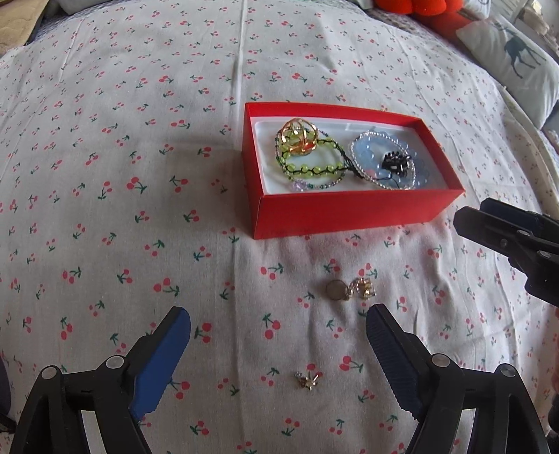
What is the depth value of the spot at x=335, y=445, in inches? 5.1 in
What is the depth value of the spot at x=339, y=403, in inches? 5.8 in
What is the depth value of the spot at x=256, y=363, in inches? 6.1 in
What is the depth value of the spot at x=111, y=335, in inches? 5.5 in
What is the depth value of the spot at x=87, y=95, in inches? 8.6 in
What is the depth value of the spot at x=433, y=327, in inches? 7.1 in
